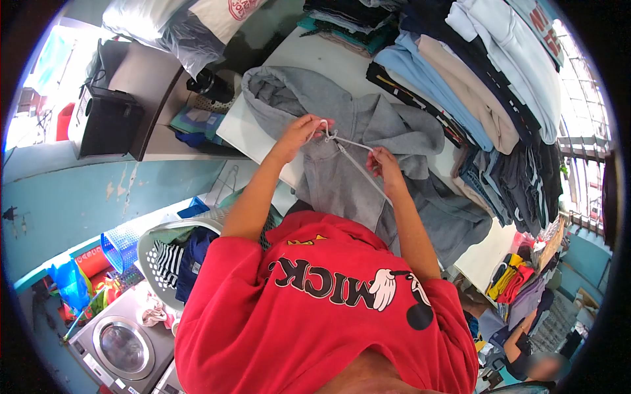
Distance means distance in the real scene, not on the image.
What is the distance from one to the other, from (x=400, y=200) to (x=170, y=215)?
3.895ft

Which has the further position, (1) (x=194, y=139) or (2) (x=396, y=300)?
(1) (x=194, y=139)

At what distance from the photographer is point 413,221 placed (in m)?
0.370

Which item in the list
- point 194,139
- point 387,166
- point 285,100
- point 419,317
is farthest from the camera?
point 194,139

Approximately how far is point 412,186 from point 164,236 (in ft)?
2.339

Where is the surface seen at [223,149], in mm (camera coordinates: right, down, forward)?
(-337, -192, 719)

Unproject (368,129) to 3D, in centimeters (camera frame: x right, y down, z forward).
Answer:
(14.8, -17.7, 47.4)

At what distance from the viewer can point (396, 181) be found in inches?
15.43

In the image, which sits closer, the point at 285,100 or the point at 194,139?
the point at 285,100

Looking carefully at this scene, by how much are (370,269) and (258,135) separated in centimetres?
43.8

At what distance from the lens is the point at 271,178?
1.251ft

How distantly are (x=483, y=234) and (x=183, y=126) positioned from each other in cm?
122.9

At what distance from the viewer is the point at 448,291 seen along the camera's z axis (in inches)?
10.38

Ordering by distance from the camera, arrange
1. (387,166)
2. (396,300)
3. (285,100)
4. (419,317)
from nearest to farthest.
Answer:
(419,317)
(396,300)
(387,166)
(285,100)

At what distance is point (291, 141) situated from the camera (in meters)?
0.380

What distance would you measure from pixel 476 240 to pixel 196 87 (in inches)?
42.39

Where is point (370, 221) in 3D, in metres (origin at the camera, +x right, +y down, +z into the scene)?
(0.167, 0.064, 0.541)

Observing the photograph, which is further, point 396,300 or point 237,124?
point 237,124

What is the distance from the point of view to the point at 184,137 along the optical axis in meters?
0.680

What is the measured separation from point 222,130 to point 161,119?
430 mm

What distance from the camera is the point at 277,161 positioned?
381 mm

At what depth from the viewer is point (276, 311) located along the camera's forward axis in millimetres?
181

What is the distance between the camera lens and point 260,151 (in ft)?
1.726
